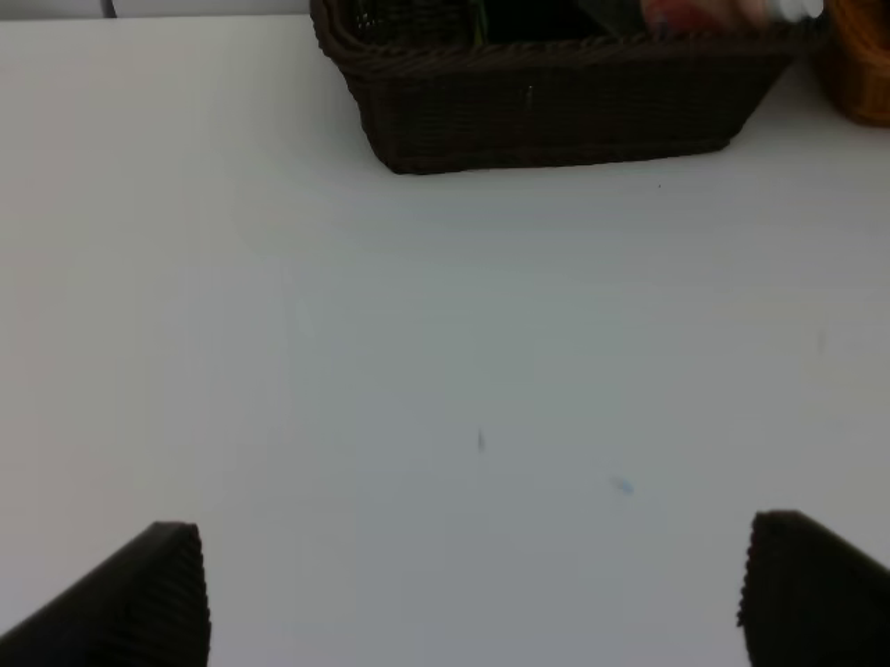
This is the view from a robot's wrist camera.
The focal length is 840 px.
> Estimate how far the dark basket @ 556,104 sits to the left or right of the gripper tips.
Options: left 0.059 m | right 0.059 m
right 0.059 m
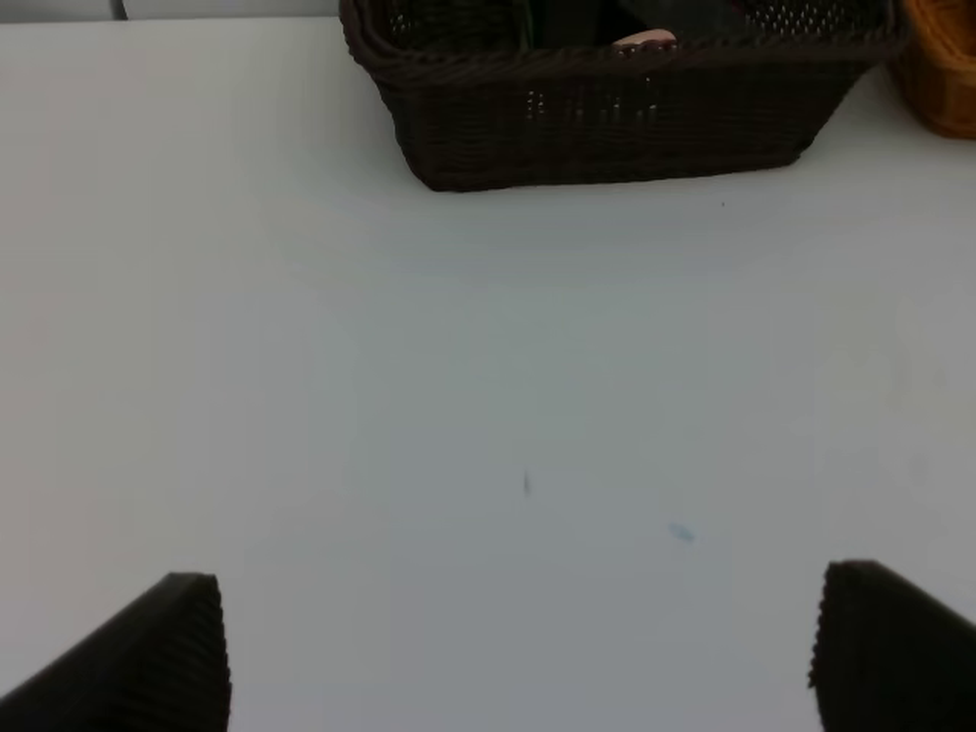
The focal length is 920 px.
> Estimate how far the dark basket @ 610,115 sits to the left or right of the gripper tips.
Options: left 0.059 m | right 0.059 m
right 0.059 m
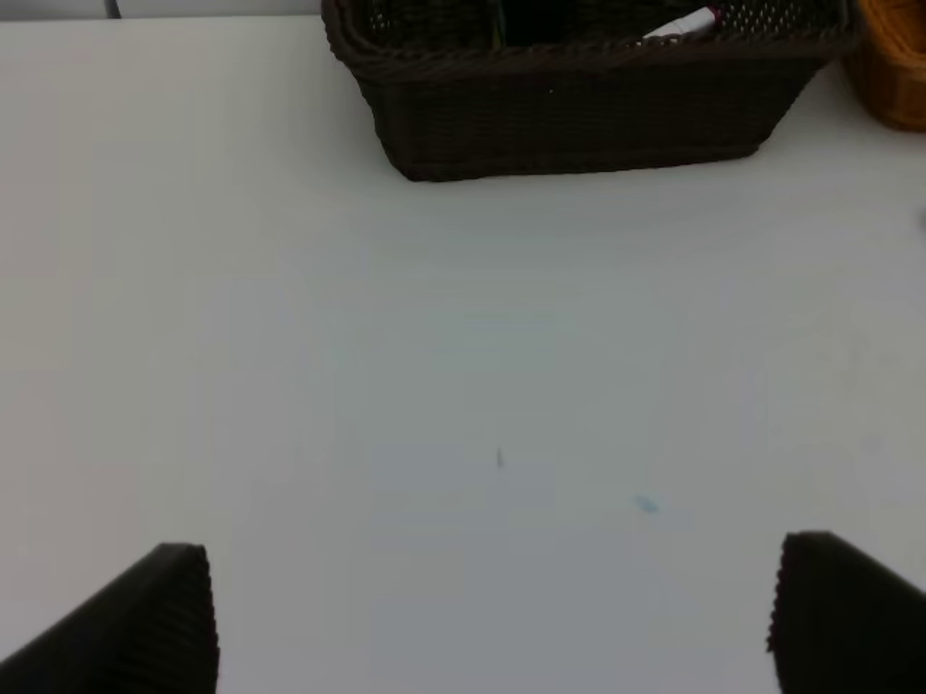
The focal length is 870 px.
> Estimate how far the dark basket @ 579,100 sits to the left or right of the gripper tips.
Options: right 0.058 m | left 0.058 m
right 0.058 m
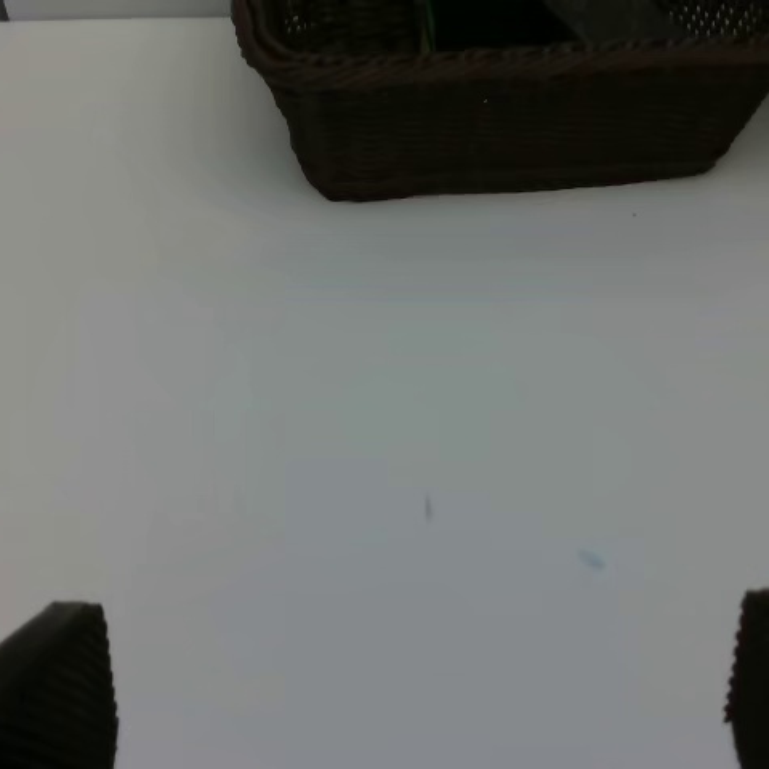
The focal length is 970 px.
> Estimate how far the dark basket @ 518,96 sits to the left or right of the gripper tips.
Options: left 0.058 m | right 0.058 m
right 0.058 m
